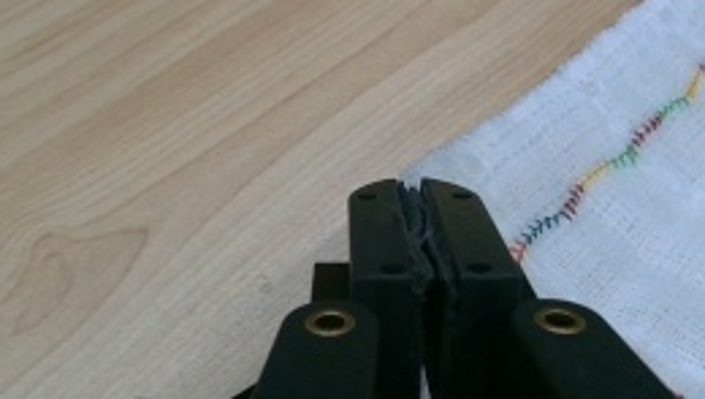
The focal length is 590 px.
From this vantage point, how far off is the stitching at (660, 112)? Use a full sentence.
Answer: Relative to the camera, the stitching at (660, 112) sits at a depth of 6.5 inches.
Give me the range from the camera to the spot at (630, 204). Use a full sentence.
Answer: Relative to the camera, the spot at (630, 204) sits at a depth of 5.9 inches.
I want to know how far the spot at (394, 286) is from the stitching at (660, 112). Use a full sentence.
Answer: A straight line from the spot at (394, 286) to the stitching at (660, 112) would be 4.7 inches long.
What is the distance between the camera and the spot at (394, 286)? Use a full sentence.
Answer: Relative to the camera, the spot at (394, 286) sits at a depth of 3.3 inches.
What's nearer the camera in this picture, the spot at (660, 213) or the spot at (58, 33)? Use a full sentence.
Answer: The spot at (660, 213) and the spot at (58, 33) differ in depth, and the closer of them is the spot at (660, 213).
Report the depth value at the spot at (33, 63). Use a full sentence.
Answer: The camera is separated from the spot at (33, 63) by 7.1 inches.
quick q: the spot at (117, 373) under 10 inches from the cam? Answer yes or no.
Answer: Yes
